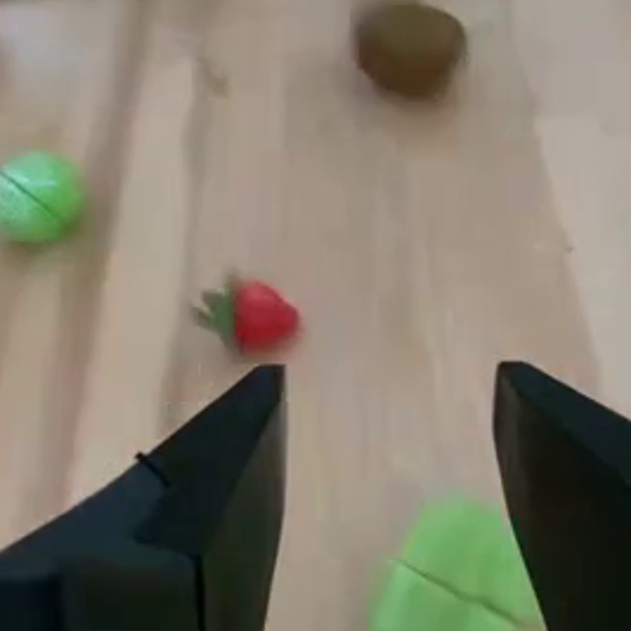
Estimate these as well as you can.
- If you crop this photo from the top edge downward, is the green fruit seen at [36, 192] the last of the two to be cut away, compared with the strawberry seen at [246, 310]?
= no
- If the strawberry seen at [246, 310] is pushed straight away from the green fruit seen at [36, 192], which way does the strawberry seen at [246, 310] slide in the image, right or left?
= right
- Would a robot be mistaken if it reported that the strawberry seen at [246, 310] appears right of the green fruit seen at [36, 192] in the camera image?
= no
